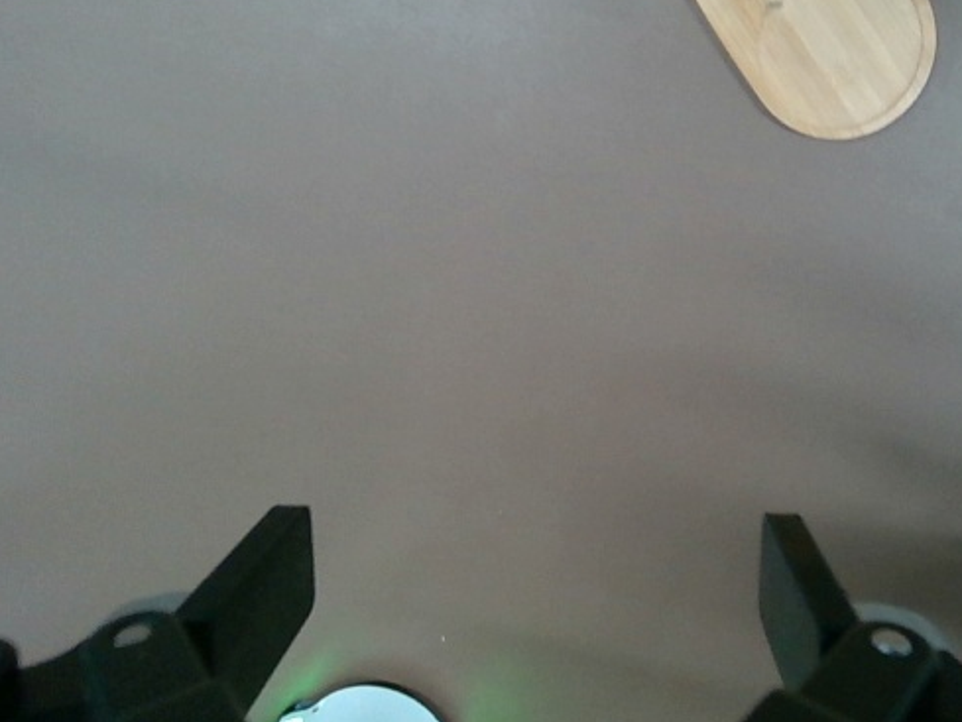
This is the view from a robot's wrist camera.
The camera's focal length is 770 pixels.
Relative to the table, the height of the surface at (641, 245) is 0 mm.
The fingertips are 444 mm off the table.
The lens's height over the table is 591 mm.
